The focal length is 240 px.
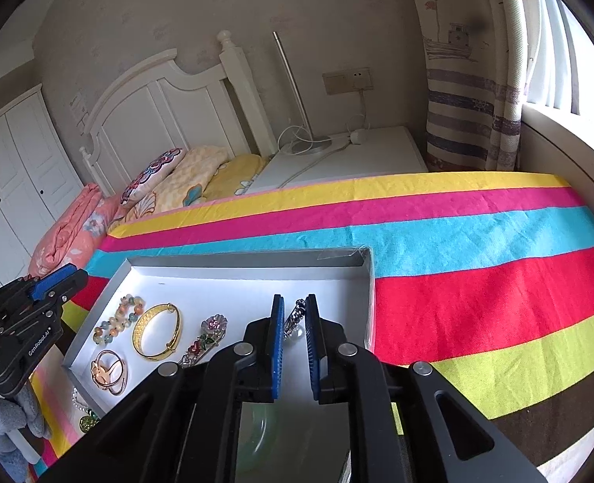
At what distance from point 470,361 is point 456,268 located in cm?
7.3

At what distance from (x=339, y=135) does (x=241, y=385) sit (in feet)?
3.062

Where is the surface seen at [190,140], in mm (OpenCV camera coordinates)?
(-509, -486, 1009)

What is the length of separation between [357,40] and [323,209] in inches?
30.68

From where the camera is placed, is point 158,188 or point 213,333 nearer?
point 213,333

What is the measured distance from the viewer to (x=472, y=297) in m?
0.131

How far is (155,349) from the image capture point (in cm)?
17.1

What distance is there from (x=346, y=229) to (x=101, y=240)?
47.60 inches

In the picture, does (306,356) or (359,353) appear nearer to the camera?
(359,353)

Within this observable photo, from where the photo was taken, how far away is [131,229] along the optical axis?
16.46 inches

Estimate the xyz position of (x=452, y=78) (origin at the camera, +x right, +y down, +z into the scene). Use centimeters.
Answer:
(37.0, -38.5, 38.2)

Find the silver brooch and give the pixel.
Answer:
(296,318)

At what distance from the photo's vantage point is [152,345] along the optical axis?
17.5 centimetres

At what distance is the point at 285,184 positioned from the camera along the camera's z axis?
0.652 metres

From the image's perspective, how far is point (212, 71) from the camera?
2.466 ft

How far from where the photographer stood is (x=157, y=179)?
829 mm

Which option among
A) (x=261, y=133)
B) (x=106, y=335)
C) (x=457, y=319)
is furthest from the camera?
(x=261, y=133)

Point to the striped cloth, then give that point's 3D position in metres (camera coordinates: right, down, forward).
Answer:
(467, 259), at (0.132, 0.014, 0.153)

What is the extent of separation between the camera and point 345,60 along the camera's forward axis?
67.6 cm
